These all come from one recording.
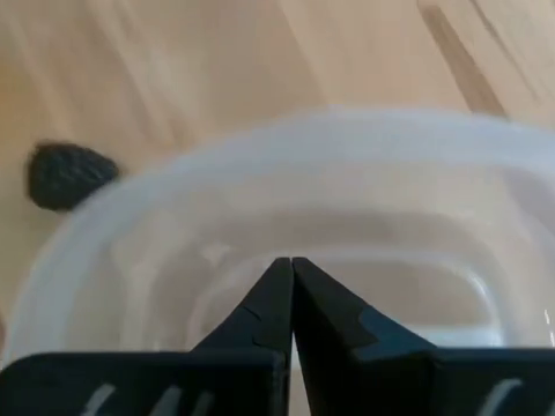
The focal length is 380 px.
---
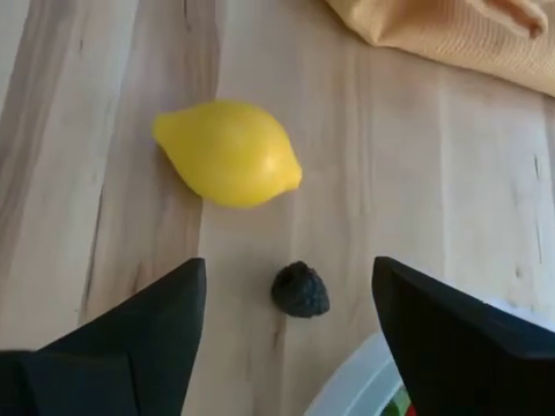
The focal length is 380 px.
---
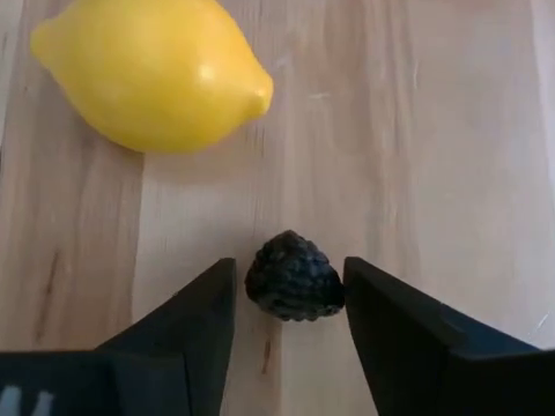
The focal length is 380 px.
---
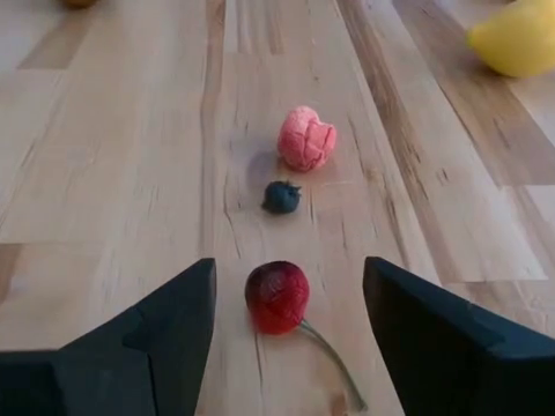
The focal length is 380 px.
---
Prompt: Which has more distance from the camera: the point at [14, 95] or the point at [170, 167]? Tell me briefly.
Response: The point at [14, 95], I'd say.

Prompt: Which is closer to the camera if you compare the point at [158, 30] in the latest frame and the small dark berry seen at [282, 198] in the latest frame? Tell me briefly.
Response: The small dark berry seen at [282, 198] in the latest frame is in front.

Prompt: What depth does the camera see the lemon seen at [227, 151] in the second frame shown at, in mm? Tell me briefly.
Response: The lemon seen at [227, 151] in the second frame shown sits about 142 mm away.

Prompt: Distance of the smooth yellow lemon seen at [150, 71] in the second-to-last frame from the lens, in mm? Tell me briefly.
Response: It's roughly 84 mm from the lens.

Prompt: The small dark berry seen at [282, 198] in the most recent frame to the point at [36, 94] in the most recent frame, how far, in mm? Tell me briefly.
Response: Around 166 mm.

